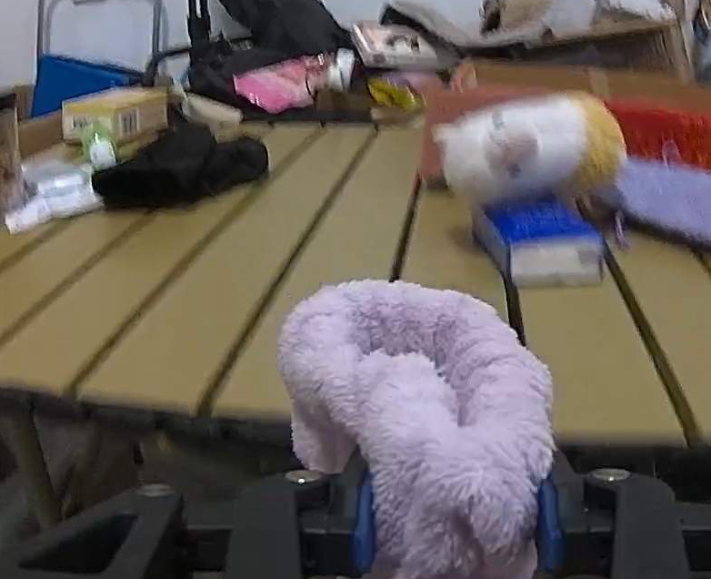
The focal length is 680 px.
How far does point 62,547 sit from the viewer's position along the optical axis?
0.271 ft

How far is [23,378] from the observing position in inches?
10.34

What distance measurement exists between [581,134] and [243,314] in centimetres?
20.8

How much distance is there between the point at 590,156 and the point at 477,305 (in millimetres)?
240

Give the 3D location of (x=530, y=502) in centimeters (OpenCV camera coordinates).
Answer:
(3.0, 3.8, 11.3)

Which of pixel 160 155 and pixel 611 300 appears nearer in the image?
pixel 611 300

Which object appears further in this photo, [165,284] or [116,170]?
[116,170]

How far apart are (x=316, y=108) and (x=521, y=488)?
76.3cm

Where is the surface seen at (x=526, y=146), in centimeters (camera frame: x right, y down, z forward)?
(8.7, -7.4, 33.7)

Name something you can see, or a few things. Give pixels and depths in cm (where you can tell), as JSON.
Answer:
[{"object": "plush alpaca", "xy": [528, 149], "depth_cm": 33.8}, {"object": "black cloth", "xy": [184, 167], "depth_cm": 46.1}, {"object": "slatted table", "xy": [282, 308]}, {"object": "blue tissue pack", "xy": [538, 238], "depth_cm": 33.5}, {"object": "purple pouch", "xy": [710, 211], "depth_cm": 37.2}]

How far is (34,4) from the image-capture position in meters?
1.292

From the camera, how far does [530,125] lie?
0.344 m

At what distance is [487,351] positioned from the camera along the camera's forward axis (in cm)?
14.7

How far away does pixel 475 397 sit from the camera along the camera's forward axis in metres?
0.135

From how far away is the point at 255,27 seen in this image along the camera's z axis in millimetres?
1143

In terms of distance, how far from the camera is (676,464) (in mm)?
214

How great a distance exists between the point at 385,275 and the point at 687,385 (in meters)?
0.166
